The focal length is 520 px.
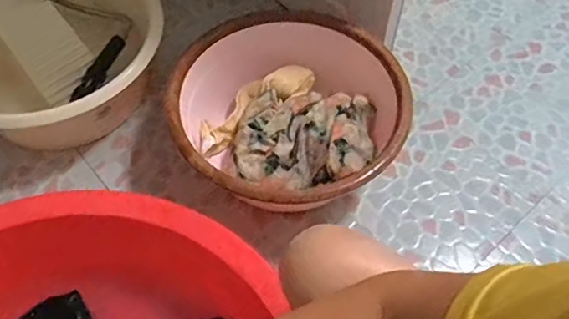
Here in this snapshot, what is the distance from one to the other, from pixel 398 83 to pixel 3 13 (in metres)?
0.735

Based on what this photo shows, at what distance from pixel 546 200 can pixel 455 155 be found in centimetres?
17.8

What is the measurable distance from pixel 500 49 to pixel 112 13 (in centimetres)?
85.0

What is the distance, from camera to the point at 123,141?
38.99 inches

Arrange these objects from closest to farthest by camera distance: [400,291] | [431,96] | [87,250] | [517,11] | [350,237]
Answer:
[400,291] → [350,237] → [87,250] → [431,96] → [517,11]

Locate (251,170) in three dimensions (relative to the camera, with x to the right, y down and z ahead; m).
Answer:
(-0.058, 0.020, 0.918)

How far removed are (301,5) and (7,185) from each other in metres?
0.749

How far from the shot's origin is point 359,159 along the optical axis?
0.906 metres

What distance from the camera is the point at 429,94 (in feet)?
3.578

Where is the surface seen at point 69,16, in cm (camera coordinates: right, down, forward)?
(-42.6, -28.4, 101.5)

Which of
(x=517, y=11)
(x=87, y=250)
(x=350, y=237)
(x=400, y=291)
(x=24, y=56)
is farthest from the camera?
(x=517, y=11)

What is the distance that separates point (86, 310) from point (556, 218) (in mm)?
817

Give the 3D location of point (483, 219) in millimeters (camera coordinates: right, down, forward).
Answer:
(356, 107, 954)

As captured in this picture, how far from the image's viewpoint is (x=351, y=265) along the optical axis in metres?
0.429

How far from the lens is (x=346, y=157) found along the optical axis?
0.895 meters

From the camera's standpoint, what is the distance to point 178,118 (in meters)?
0.855

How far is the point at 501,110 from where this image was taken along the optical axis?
3.570ft

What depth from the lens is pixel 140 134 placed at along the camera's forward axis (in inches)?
39.43

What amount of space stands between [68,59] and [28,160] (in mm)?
213

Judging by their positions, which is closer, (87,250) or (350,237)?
(350,237)

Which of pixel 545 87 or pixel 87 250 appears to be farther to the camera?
pixel 545 87

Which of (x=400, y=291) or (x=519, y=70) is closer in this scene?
(x=400, y=291)

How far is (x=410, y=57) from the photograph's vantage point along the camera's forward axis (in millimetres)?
1168
